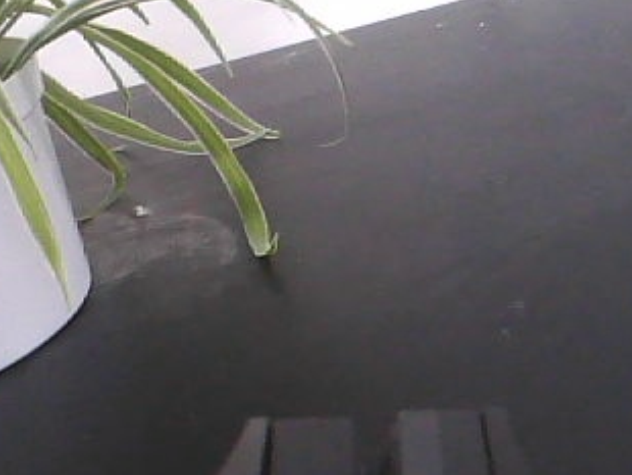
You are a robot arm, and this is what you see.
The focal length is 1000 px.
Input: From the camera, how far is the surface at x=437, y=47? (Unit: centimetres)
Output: 75.6 centimetres
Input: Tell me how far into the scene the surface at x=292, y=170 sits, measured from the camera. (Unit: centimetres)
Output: 62.3 centimetres
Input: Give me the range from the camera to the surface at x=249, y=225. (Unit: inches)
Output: 22.0 inches
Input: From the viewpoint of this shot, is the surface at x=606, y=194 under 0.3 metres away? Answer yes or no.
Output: No
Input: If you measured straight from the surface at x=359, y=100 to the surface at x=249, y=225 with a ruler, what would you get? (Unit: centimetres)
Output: 18.0 centimetres
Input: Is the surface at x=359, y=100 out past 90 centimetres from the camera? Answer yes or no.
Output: No
